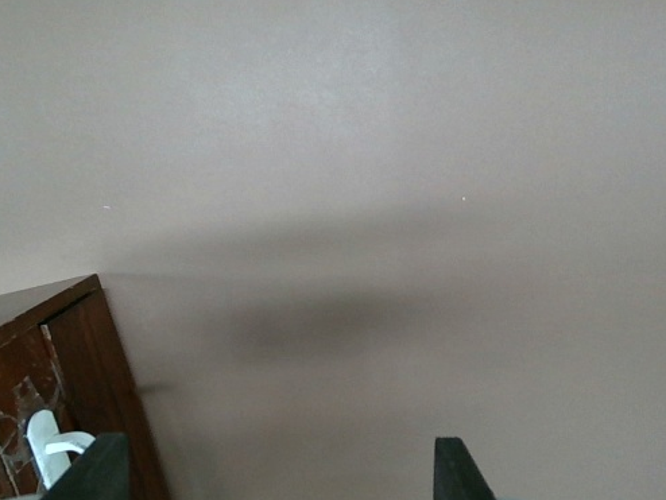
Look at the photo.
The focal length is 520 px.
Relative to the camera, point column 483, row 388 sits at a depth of 20.9 inches.
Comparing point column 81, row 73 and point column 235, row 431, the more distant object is point column 235, row 431.
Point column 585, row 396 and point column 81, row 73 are 22.6 inches apart.
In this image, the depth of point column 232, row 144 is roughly 18.5 inches.
